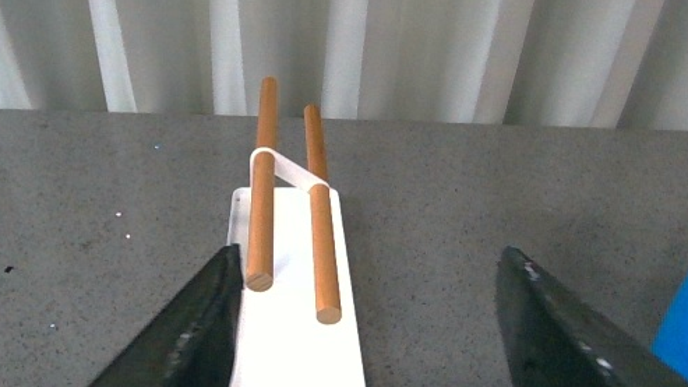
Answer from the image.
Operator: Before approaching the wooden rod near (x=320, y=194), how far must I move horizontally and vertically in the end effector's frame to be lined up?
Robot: 0.1 inches to the left and 6.4 inches down
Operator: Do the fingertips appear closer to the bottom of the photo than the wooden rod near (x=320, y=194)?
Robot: yes
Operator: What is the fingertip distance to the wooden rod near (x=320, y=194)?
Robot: 12.1 inches
